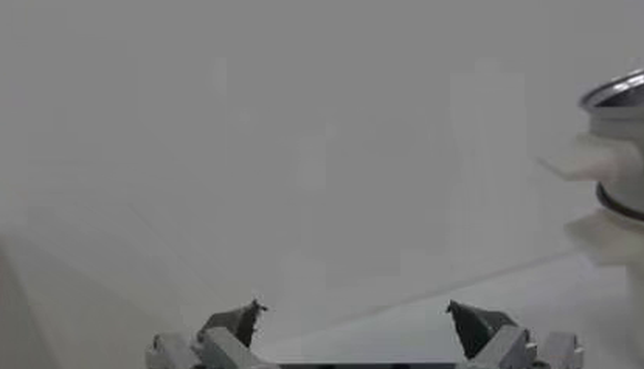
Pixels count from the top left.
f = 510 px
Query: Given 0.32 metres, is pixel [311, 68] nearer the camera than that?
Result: No
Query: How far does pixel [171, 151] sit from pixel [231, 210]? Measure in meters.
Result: 0.107 metres
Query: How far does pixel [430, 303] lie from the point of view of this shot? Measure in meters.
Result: 0.654 metres
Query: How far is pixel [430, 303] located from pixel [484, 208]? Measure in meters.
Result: 0.142 metres
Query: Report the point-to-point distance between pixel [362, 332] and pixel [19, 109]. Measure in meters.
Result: 0.515 metres
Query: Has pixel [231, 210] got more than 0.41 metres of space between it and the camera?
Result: Yes
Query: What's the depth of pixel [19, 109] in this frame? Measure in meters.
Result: 0.647 metres
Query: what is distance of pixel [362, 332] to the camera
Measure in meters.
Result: 0.634 metres
